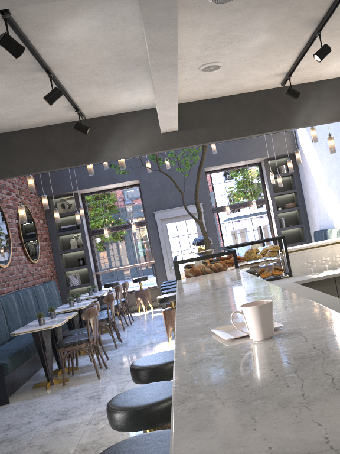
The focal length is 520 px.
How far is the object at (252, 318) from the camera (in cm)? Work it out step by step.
Endpoints: (211, 330), (274, 322)
Actual span ≈ 18.1 cm
Apparent span = √((274 − 211)² + (330 − 322)²) = 64 px
Depth = focal length × actual span ÷ apparent span = 520 × 18.1 ÷ 64 = 147.1 cm
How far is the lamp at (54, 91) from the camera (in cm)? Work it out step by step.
Endpoints: (49, 75), (62, 95)
Actual span ≈ 19.3 cm
Apparent span = √((62 − 49)² + (95 − 75)²) = 24 px
Depth = focal length × actual span ÷ apparent span = 520 × 19.3 ÷ 24 = 418.2 cm
